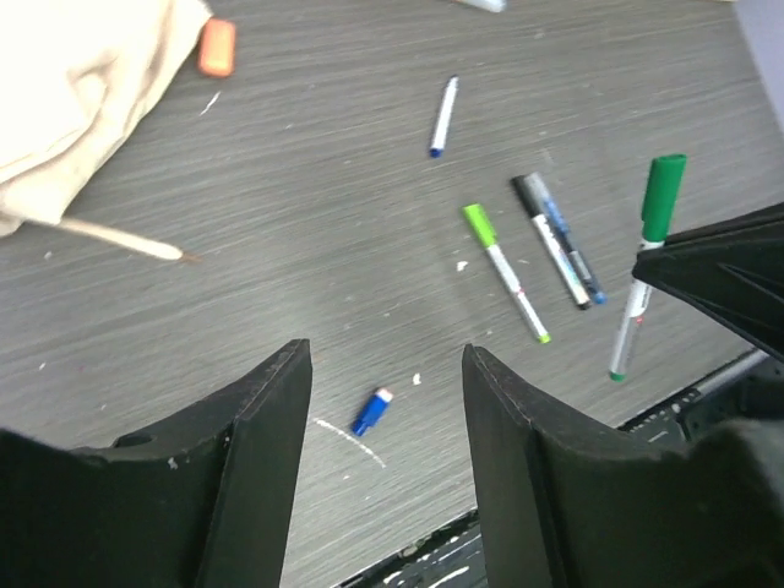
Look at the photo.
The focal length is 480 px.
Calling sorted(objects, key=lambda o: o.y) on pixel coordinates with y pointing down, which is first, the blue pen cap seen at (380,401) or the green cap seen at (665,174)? the green cap
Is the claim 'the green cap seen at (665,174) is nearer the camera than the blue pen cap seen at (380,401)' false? no
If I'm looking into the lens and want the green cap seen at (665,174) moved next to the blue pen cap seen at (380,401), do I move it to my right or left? right
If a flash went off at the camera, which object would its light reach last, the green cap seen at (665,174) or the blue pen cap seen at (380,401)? the blue pen cap
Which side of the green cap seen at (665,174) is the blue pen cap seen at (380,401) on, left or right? left
